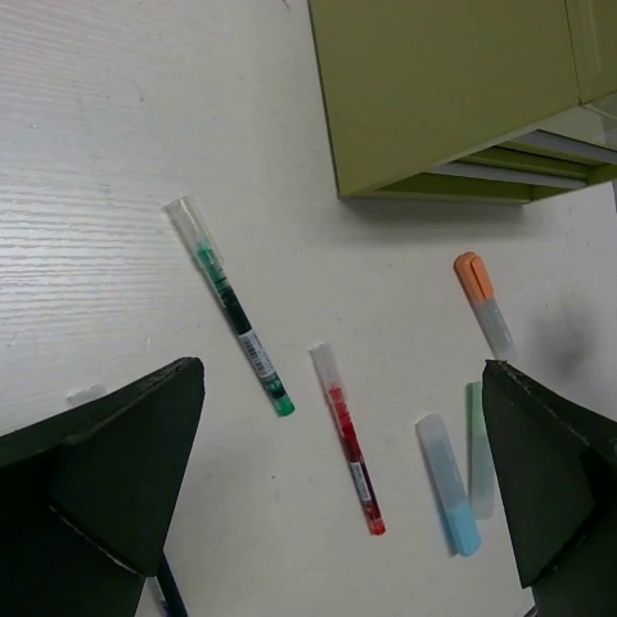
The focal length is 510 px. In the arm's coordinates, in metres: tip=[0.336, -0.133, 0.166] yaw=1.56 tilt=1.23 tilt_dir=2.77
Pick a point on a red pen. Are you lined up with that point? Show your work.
Red pen: at (320, 354)
Where the gripper would land if lowered straight down: (140, 386)
Gap right in the picture ≈ 0.115 m
Gap up in the picture ≈ 0.025 m
Picture right, in the arm's axes = (cos(yaw), sin(yaw)) = (cos(1.56), sin(1.56)) = (0.011, 1.000)
Picture up, in the arm's axes = (-sin(yaw), cos(yaw)) = (-1.000, 0.011)
Move = gap right × picture right + gap up × picture up = 0.115 × (0.011, 1.000) + 0.025 × (-1.000, 0.011) = (-0.024, 0.115) m
New position = tip + move = (0.336, -0.133) + (-0.024, 0.115) = (0.312, -0.018) m
Length of the move = √((-0.024)² + 0.115²) = 0.117 m
Lined up (within 0.02 m)? 0.117 ≥ 0.02, so no
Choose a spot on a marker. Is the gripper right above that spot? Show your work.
Marker: at (183, 212)
Where the gripper would land if lowered straight down: (140, 386)
Gap right in the picture ≈ 0.011 m
Gap up in the picture ≈ 0.093 m
Picture right, in the arm's axes = (cos(yaw), sin(yaw)) = (cos(1.56), sin(1.56)) = (0.011, 1.000)
Picture up, in the arm's axes = (-sin(yaw), cos(yaw)) = (-1.000, 0.011)
Move = gap right × picture right + gap up × picture up = 0.011 × (0.011, 1.000) + 0.093 × (-1.000, 0.011) = (-0.093, 0.012) m
New position = tip + move = (0.336, -0.133) + (-0.093, 0.012) = (0.243, -0.121) m
Length of the move = √((-0.093)² + 0.012²) = 0.094 m
Lined up (within 0.02 m)? 0.094 ≥ 0.02, so no
